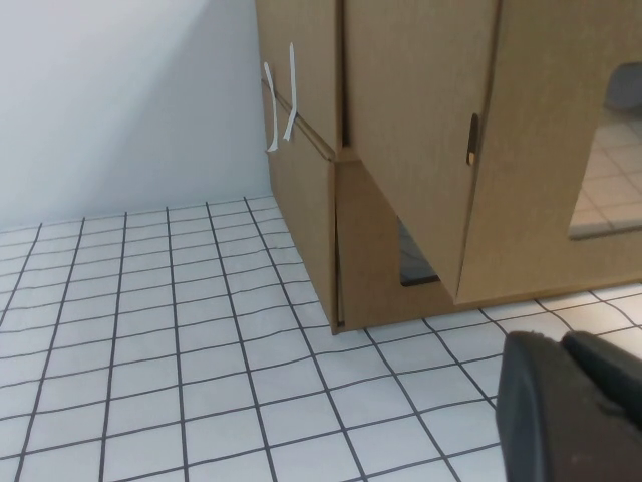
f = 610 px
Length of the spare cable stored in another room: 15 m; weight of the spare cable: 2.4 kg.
Along the viewing direction, how far away is the pale wall at <120, 99> (millimeters)?
Answer: approx. 617 millimetres
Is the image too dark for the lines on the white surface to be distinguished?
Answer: No, the image is bright enough for the lines to be seen clearly.
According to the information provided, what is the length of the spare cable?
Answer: 15 m
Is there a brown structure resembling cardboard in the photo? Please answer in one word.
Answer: Yes
How much deeper does the surface at <137, 277> sit in the image than the surface at <502, 30> (millimeters)?
Answer: approx. 354 millimetres
Could you figure out which of the surface at <475, 138> and the box at <421, 142> is farther away?
Answer: the box at <421, 142>
Measure how far the pale wall at <120, 99> and the surface at <425, 231> are from each other. [millimeters]
Answer: approx. 452 millimetres
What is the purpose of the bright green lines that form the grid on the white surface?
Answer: The grid lines are black rather than bright green, and their purpose cannot be determined from the photo.
